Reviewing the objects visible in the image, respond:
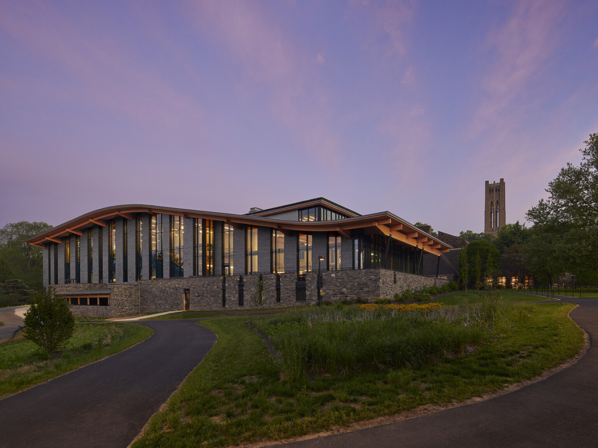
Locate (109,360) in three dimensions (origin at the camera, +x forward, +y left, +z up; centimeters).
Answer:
(1183, 684, -492)

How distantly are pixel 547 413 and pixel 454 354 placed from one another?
149 inches

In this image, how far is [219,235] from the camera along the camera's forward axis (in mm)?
40438

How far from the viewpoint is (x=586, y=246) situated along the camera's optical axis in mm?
31984

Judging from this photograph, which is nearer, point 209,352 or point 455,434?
point 455,434

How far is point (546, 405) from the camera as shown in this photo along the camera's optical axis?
18.6 feet

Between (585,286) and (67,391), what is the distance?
63.3 m

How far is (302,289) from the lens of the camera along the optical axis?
109ft

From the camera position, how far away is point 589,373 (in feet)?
23.6

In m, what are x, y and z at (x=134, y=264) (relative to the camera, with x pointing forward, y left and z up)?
(44.66, 22.38, -5.54)

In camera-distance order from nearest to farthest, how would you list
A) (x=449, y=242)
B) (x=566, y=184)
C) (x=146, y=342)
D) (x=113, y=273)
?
(x=146, y=342), (x=566, y=184), (x=113, y=273), (x=449, y=242)

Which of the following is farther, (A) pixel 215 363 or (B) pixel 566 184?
(B) pixel 566 184

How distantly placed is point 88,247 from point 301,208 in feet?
113

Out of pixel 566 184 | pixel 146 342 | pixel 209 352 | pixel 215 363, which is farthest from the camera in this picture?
pixel 566 184

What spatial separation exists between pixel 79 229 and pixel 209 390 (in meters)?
54.2

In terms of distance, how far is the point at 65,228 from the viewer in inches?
1980

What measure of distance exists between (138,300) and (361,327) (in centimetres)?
3959

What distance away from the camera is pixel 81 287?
47.0m

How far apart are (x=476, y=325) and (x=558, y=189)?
114 feet

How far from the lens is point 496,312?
43.6 feet

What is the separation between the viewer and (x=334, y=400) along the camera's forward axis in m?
6.46

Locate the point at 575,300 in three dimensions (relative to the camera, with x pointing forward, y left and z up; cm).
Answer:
(2653, -2233, -619)

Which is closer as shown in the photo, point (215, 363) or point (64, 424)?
point (64, 424)
